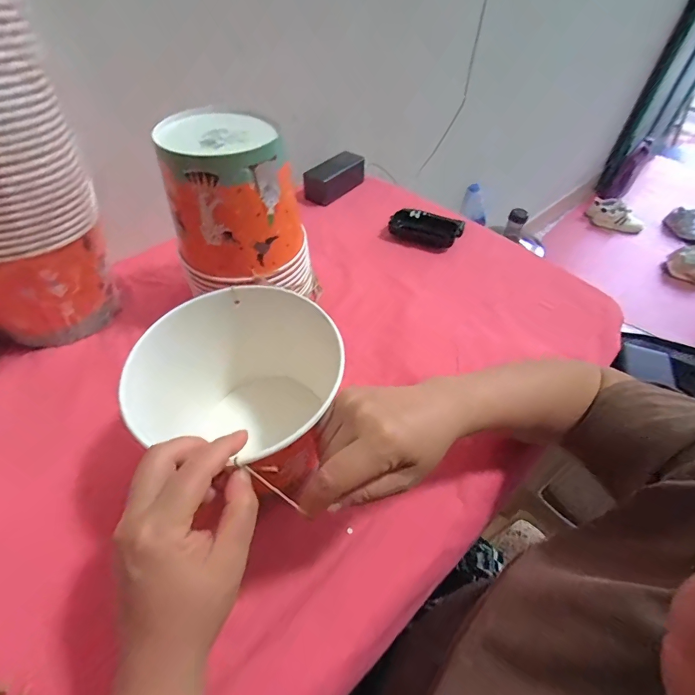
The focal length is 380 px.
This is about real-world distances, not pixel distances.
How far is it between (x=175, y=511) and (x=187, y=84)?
2.894ft

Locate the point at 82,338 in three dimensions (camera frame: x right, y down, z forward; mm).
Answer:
(-339, -12, 488)

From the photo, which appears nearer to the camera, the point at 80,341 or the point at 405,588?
the point at 405,588

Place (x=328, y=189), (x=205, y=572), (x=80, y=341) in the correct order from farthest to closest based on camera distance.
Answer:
(x=328, y=189) → (x=80, y=341) → (x=205, y=572)

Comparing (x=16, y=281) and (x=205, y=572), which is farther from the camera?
(x=16, y=281)

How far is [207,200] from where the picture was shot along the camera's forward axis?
0.379 m

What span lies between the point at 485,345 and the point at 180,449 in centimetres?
40.1

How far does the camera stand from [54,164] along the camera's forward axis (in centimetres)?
37.3

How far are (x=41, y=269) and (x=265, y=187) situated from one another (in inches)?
9.94

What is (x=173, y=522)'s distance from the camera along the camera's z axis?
20.1 centimetres

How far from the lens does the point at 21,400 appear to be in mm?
436

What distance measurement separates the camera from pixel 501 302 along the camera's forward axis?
54.0cm

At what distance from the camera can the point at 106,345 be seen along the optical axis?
19.11 inches

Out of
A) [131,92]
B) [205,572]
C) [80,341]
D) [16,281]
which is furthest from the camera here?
[131,92]

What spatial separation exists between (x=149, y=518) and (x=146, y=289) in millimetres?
437

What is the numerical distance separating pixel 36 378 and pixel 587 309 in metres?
0.727

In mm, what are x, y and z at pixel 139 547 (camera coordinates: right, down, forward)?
(-105, 101, 193)

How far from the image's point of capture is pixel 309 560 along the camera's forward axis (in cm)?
30.8

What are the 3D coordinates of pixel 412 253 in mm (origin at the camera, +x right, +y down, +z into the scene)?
(108, -157, 633)

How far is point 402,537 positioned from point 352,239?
48.3cm

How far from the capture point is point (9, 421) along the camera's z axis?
0.422 m

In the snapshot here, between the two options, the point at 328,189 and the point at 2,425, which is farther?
the point at 328,189

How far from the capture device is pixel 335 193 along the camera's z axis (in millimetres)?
727
